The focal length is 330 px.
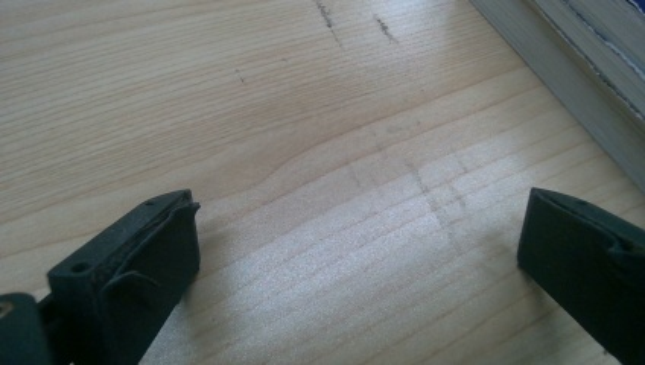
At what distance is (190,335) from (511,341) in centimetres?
8.8

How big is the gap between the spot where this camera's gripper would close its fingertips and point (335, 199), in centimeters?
0.9

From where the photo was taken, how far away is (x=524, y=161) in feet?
0.368

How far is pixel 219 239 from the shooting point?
4.02 inches

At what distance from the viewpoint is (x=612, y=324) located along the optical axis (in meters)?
0.063

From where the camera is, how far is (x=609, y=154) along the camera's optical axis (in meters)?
0.112

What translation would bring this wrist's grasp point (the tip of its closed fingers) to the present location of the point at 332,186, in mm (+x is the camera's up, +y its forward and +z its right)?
(6, -4, -6)

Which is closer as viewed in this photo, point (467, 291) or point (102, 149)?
point (467, 291)

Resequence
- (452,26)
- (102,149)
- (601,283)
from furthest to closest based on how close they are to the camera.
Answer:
(452,26), (102,149), (601,283)

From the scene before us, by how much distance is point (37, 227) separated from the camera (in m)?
0.105

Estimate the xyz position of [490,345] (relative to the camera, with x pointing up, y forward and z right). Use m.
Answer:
(-0.044, 0.088, 0.045)

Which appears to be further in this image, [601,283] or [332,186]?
[332,186]

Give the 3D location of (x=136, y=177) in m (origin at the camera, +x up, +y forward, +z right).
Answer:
(0.002, 0.112, -0.064)

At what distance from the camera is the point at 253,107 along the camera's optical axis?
0.124 meters

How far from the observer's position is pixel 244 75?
0.131 metres

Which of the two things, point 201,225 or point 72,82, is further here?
point 72,82

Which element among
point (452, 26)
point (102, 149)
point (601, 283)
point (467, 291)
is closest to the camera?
point (601, 283)

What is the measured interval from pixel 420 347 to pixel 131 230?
77 mm

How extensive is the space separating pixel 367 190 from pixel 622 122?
8.4cm

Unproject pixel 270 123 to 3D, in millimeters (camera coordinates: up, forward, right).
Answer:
(21, 120, -19)

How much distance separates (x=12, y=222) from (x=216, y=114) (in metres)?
0.074

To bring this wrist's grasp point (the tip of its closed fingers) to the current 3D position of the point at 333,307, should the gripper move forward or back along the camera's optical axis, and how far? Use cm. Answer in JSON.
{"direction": "back", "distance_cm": 2.1}

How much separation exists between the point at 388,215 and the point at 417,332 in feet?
0.113

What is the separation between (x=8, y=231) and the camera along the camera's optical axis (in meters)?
0.105

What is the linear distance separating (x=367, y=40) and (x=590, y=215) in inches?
4.05

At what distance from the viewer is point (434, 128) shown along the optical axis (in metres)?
0.118

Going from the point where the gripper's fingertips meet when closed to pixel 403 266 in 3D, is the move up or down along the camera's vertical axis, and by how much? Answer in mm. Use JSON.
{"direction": "down", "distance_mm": 17}
